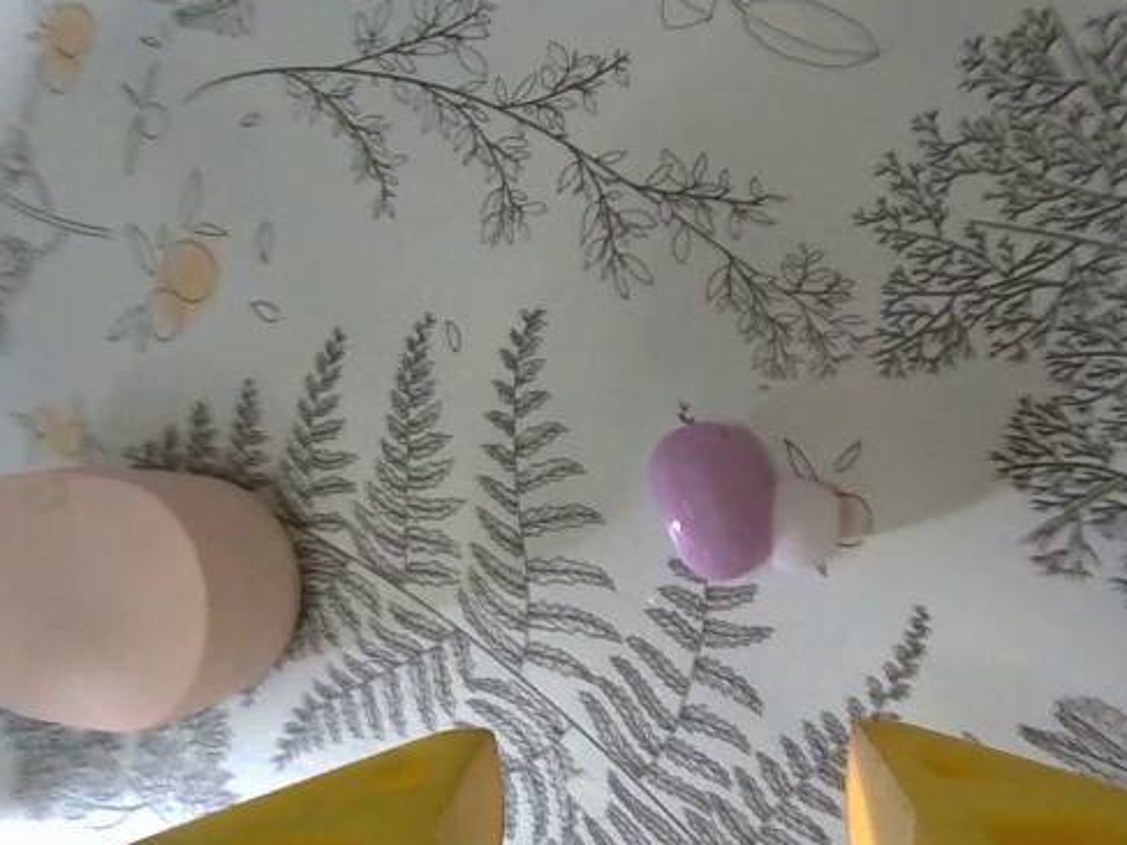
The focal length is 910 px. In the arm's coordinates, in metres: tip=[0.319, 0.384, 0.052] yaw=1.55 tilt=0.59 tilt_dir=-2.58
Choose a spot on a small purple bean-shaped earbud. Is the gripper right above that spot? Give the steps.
Small purple bean-shaped earbud: pixel (716, 496)
Where the gripper would land: (764, 686)
Gap right in the picture ≈ -0.003 m
Gap up in the picture ≈ 0.027 m
Picture right, in the arm's axes = (cos(yaw), sin(yaw)) = (cos(1.55), sin(1.55)) = (0.021, 1.000)
Picture up, in the arm's axes = (-sin(yaw), cos(yaw)) = (-1.000, 0.021)
Move = gap right · picture right + gap up · picture up = -0.003 · (0.021, 1.000) + 0.027 · (-1.000, 0.021) = (-0.027, -0.002) m
New position = tip + move = (0.319, 0.384) + (-0.027, -0.002) = (0.292, 0.382) m
Length of the move = √((-0.027)² + (-0.002)²) = 0.027 m
Lined up (within 0.02 m)? 0.027 ≥ 0.02, so no
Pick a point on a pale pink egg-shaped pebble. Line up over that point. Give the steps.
Pale pink egg-shaped pebble: pixel (121, 596)
Where the gripper would land: (764, 686)
Gap right in the picture ≈ -0.093 m
Gap up in the picture ≈ 0.012 m
Picture right, in the arm's axes = (cos(yaw), sin(yaw)) = (cos(1.55), sin(1.55)) = (0.021, 1.000)
Picture up, in the arm's axes = (-sin(yaw), cos(yaw)) = (-1.000, 0.021)
Move = gap right · picture right + gap up · picture up = -0.093 · (0.021, 1.000) + 0.012 · (-1.000, 0.021) = (-0.014, -0.093) m
New position = tip + move = (0.319, 0.384) + (-0.014, -0.093) = (0.305, 0.291) m
Length of the move = √((-0.014)² + (-0.093)²) = 0.094 m
Lined up before moving (within 0.02 m)? 0.094 ≥ 0.02, so no
